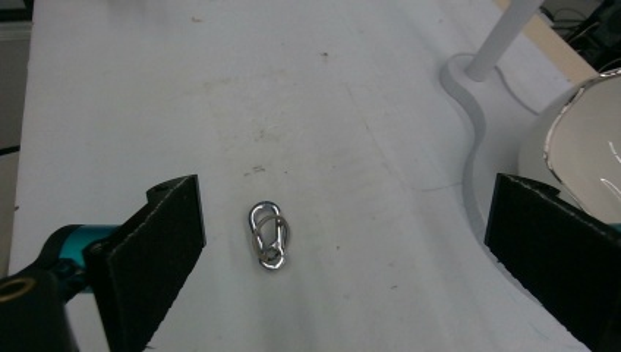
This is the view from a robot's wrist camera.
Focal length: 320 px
- In screen terms, is the shiny silver carabiner up or down from the white stand at (470, 77)?
= down
- Which direction, right or left, would a robot push the shiny silver carabiner to get it to the white stand at (470, 77)?
= right
- From what you can see, is the shiny silver carabiner too wide to fit between fingers opened to 0.06 m? Yes or no?
= No.
